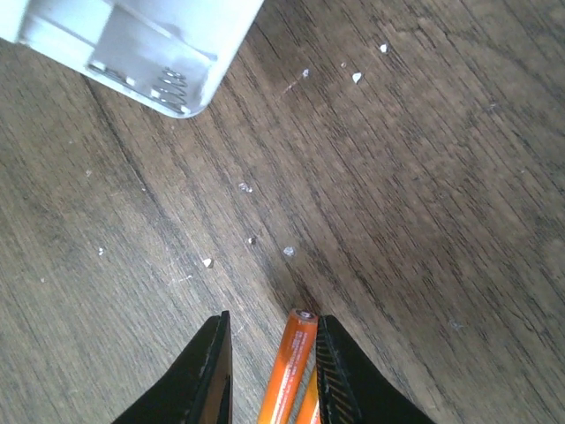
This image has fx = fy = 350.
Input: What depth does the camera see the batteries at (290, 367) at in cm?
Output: Approximately 11.1 cm
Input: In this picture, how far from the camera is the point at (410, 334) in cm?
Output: Approximately 11.4 cm
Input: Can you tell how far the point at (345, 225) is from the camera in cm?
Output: Approximately 11.5 cm
